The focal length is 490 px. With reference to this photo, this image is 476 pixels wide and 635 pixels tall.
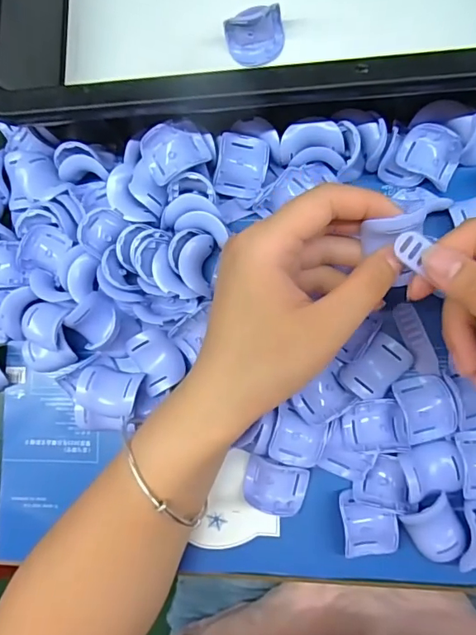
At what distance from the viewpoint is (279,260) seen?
21.1cm

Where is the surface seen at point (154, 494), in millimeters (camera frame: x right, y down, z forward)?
(-41, 86, 239)

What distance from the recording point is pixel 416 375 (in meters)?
0.294

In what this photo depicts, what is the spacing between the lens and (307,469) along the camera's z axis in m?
0.294

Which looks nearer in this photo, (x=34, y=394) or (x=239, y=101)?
(x=239, y=101)

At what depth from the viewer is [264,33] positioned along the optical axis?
1.040ft

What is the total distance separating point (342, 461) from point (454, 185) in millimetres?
185

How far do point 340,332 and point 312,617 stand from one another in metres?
0.247

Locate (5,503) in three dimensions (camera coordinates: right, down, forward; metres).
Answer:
(-0.155, 0.124, 0.327)

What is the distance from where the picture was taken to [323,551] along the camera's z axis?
0.301 metres

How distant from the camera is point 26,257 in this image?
320 millimetres

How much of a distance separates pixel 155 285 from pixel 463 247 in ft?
0.551

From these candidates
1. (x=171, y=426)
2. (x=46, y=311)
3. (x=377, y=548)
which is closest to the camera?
(x=171, y=426)

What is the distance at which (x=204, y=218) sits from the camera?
0.298m

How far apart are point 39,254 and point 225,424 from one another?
0.182 meters

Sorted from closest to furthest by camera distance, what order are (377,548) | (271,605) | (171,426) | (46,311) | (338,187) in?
(338,187), (171,426), (377,548), (46,311), (271,605)

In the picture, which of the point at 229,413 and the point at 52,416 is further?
the point at 52,416

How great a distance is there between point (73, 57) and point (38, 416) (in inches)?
9.89

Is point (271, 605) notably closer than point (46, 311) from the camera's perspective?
No

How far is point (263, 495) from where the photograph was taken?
0.983 ft

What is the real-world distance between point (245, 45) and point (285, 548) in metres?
0.324

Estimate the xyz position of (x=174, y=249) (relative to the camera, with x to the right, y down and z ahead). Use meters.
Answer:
(-0.038, -0.041, 0.294)

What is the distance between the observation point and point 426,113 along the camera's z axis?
0.290m
